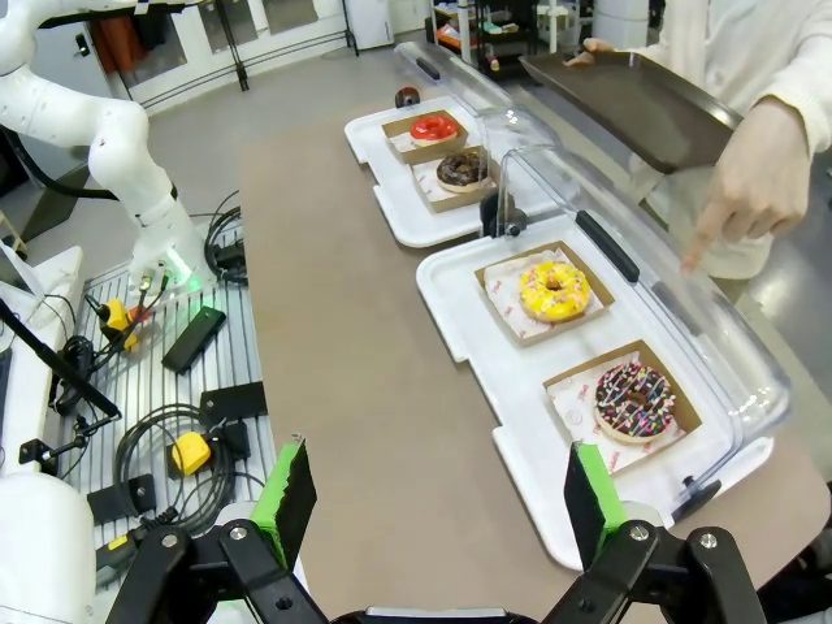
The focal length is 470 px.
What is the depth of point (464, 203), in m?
0.747
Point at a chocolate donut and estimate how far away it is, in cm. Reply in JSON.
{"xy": [633, 395], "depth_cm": 47.8}
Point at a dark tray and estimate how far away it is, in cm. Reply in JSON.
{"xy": [680, 129], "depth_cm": 54.8}
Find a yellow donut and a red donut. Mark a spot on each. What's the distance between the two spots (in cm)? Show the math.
Yellow donut: at (553, 286), depth ≈ 61.1 cm
Red donut: at (432, 130), depth ≈ 87.4 cm
Difference across the image ≈ 36.2 cm
Depth difference = 87.4 - 61.1 = 26.3 cm
Distance = √(difference across the image² + depth difference²) = √(36.2² + 26.3²) = 44.7 cm
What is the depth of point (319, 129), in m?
1.004
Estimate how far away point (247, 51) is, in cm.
332.1
